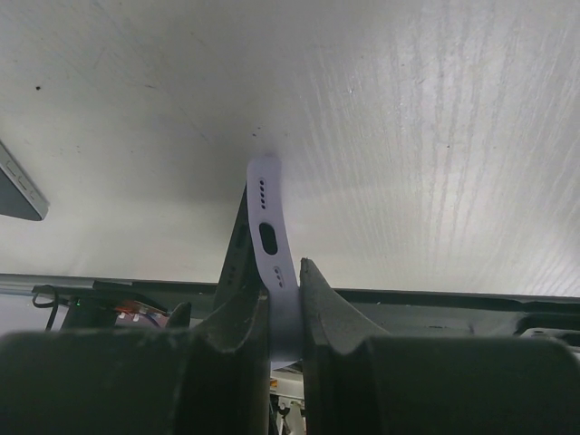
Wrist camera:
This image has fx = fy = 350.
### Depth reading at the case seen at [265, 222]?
112 mm

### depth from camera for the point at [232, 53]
105 mm

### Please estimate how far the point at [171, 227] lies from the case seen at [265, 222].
139 mm

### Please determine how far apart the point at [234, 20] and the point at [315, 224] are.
121 mm

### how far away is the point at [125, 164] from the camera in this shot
170 mm

